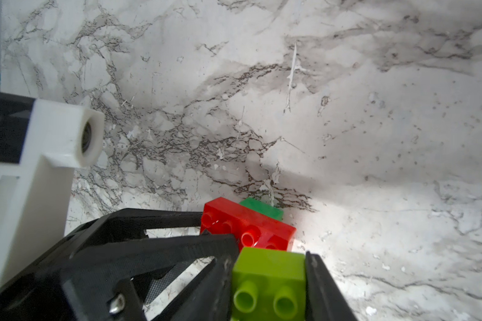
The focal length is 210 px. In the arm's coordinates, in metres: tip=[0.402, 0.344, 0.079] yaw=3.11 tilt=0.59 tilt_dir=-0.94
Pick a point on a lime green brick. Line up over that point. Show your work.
Lime green brick: pixel (267, 272)
Going straight down, the gripper lands at: (265, 269)
Offset right in the picture ≈ 0.007 m
Offset up in the picture ≈ 0.008 m
Picture right, in the arm's axes = (cos(yaw), sin(yaw)) = (cos(3.11), sin(3.11)) = (-1.000, 0.032)
Picture up, in the arm's axes = (-sin(yaw), cos(yaw)) = (-0.032, -1.000)
Move = offset right * picture right + offset up * picture up = 0.007 * (-1.000, 0.032) + 0.008 * (-0.032, -1.000) = (-0.007, -0.008) m
Target = tip + move = (0.402, 0.344) + (-0.007, -0.008) = (0.395, 0.336) m
Length of the move = sqrt((-0.007)^2 + (-0.008)^2) = 0.011 m
Lined up already (within 0.02 m)? 0.011 < 0.02, so yes
